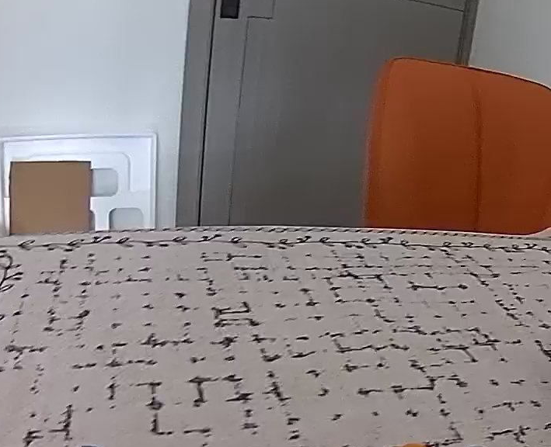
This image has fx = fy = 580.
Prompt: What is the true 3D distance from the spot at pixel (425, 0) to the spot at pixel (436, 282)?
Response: Straight-line distance, the spot at pixel (425, 0) to the spot at pixel (436, 282): 1.474 meters.

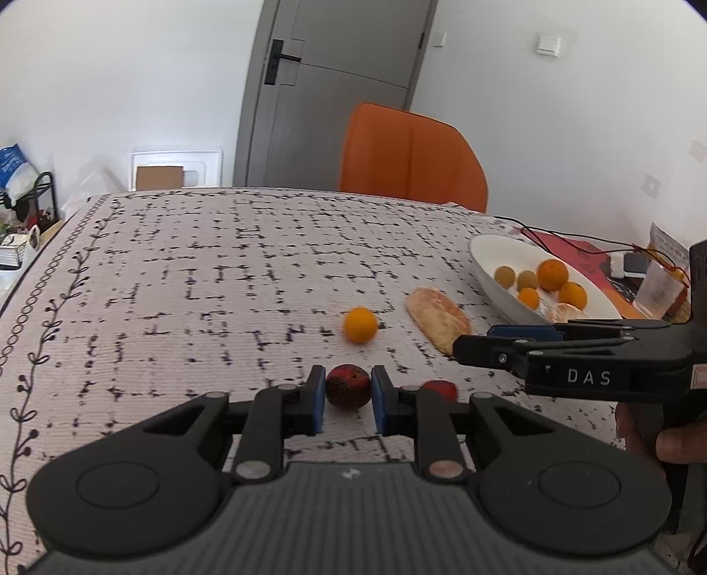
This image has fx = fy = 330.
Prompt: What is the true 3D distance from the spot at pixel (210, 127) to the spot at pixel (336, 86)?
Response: Straight-line distance, the spot at pixel (210, 127) to the spot at pixel (336, 86): 0.645 meters.

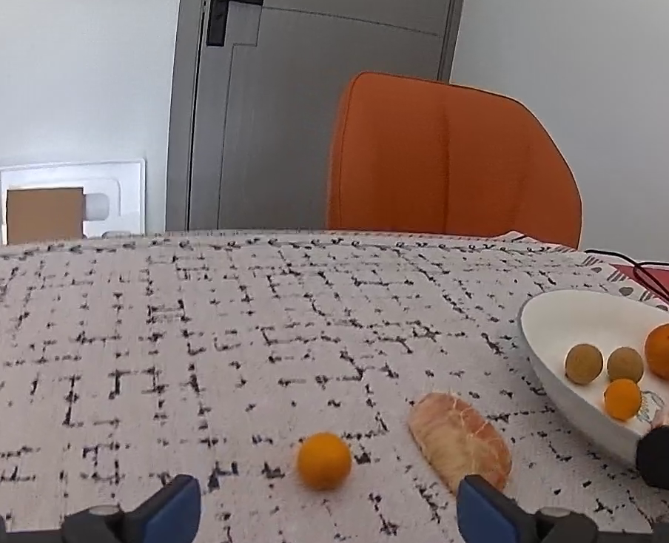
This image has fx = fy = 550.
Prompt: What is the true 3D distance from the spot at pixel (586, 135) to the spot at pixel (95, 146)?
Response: Straight-line distance, the spot at pixel (586, 135) to the spot at pixel (95, 146): 1.333 meters.

